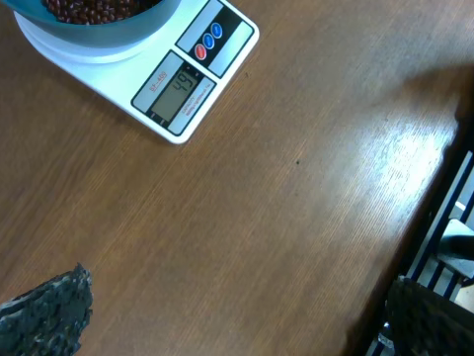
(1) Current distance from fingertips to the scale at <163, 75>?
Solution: about 10 in
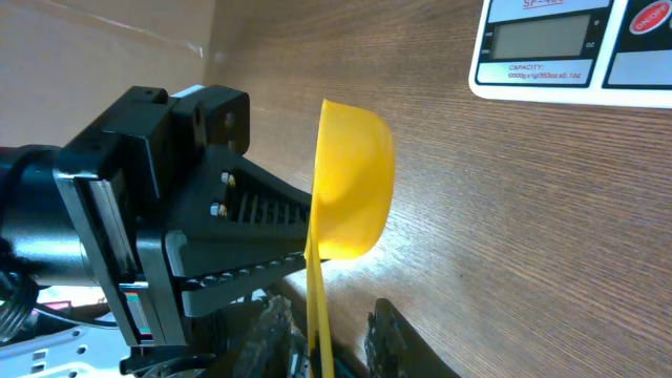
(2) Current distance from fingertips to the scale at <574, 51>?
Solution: about 7 in
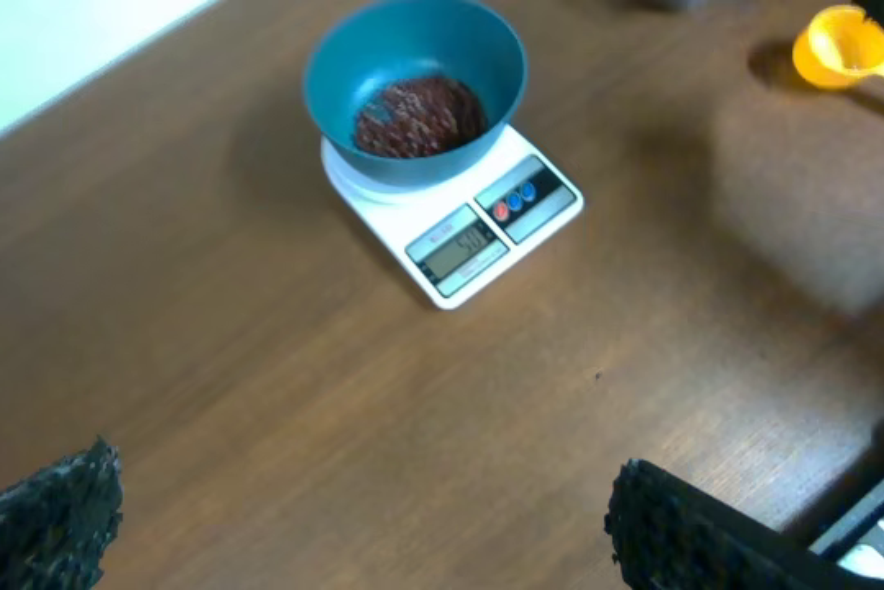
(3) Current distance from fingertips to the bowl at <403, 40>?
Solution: about 17 in
